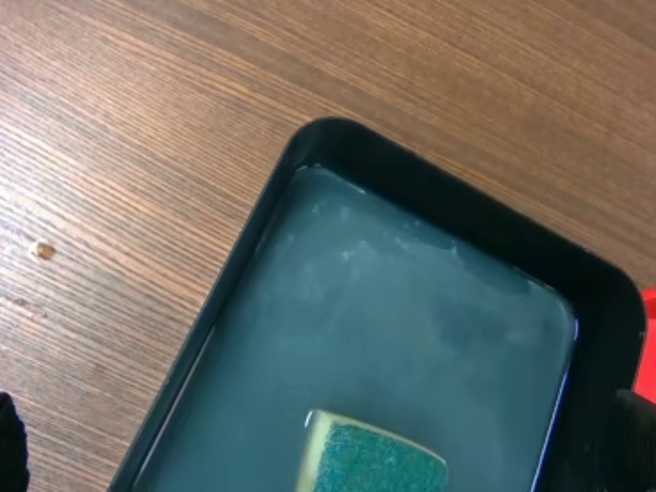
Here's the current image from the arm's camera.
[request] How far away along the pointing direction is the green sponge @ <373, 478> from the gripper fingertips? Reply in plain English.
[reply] Only counting the approach direction, the green sponge @ <373, 478> is forward of the fingertip plane by 10.7cm.
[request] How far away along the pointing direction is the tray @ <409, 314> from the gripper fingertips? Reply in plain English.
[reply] Only counting the approach direction, the tray @ <409, 314> is forward of the fingertip plane by 16.1cm.
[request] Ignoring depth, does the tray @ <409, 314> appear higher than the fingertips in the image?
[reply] Yes.
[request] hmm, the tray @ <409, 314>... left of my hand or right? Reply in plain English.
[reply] To bring the tool in line with the tray @ <409, 314>, nudge it right.
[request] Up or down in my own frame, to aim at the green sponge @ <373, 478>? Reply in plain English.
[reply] As shown by the wrist cam, the gripper reaches the green sponge @ <373, 478> in aim by moving down.
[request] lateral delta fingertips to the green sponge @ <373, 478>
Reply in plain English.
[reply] With respect to the gripper tips, the lateral displacement of the green sponge @ <373, 478> is 2.7cm right.
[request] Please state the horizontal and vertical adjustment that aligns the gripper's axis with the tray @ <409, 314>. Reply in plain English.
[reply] The in-plane displacement from the gripper axis to the tray @ <409, 314> amounts to 4.6cm right and 9.2cm down.
